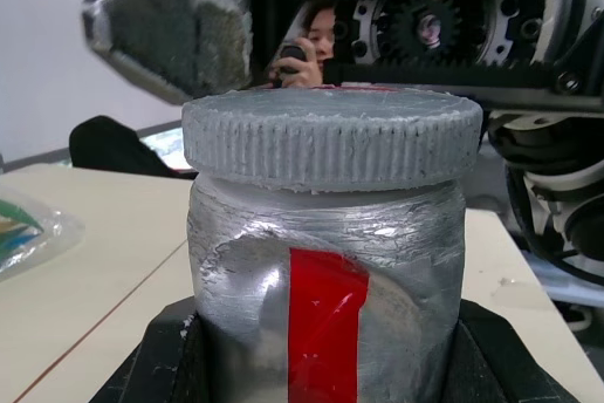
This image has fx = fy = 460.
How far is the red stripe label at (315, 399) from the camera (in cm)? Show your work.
True size ~ 1.1 cm
Opposite edges: (288, 399), (356, 401)
Size in pixels = sqrt((356 - 288)**2 + (401 - 399)**2) = 68 px
Distance = focal length * true size / size in pixels = 460 * 1.1 / 68 = 7.4 cm
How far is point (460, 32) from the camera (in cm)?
11.6
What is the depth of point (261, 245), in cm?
6.8
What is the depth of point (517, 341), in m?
0.072
